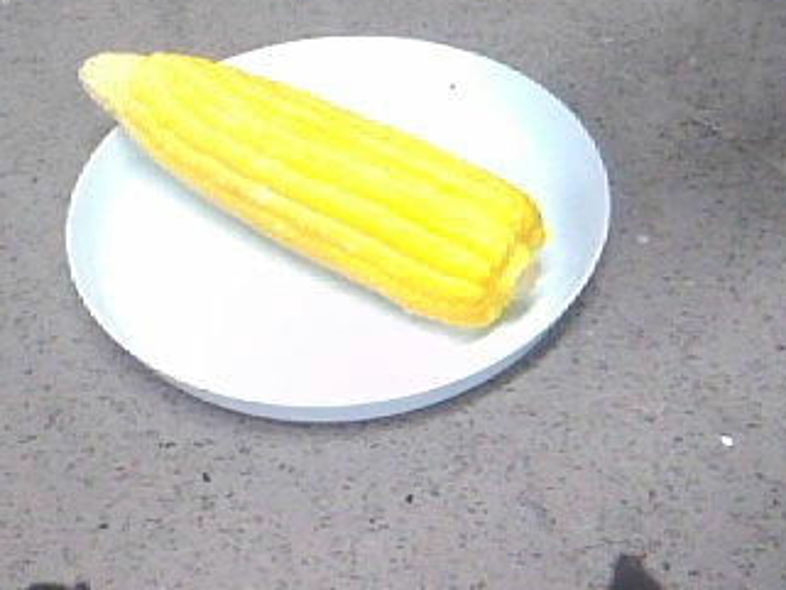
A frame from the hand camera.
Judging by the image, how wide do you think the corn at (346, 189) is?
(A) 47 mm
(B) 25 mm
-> A
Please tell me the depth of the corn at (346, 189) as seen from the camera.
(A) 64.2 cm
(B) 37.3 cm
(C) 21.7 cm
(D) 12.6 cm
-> B
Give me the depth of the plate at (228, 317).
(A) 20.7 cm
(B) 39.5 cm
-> B
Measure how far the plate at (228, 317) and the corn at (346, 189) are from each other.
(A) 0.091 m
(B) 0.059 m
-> B
